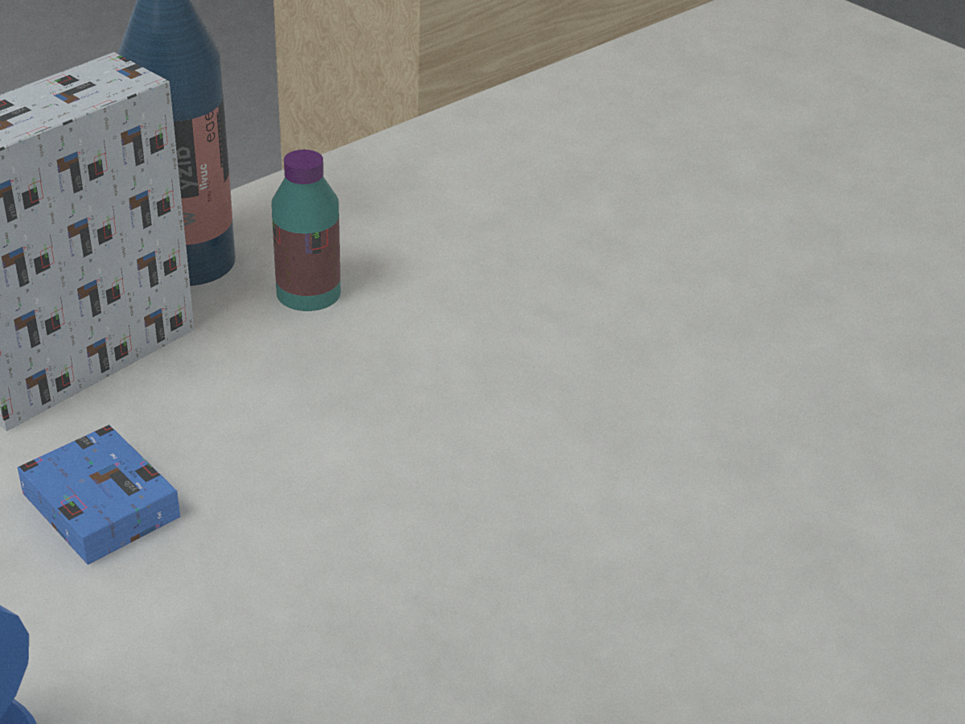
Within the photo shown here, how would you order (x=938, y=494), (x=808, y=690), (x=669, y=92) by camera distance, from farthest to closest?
(x=669, y=92) > (x=938, y=494) > (x=808, y=690)

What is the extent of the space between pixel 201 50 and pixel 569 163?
1.343 ft

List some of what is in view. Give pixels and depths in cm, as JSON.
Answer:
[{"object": "bottle", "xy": [305, 235], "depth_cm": 110.4}]

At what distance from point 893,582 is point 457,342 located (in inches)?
14.85

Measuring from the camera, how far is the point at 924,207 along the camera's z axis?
131.5 centimetres

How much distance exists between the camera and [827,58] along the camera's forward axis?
155.0 centimetres

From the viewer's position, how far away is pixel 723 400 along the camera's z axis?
108.2 centimetres

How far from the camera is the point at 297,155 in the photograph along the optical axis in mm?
1096

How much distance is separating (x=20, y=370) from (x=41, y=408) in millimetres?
42

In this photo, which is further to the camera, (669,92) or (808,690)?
(669,92)

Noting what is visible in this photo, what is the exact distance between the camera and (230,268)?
118.8cm

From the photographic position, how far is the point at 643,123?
1417 mm

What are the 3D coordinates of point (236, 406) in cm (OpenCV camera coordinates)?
(-18.0, 3.3, 105.2)

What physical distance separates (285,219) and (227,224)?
0.084 m

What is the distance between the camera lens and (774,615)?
2.996ft

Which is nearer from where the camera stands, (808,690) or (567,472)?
(808,690)

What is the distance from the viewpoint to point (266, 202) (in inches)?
50.13

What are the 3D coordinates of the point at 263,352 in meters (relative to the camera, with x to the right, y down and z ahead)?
(-0.168, -0.007, 1.104)
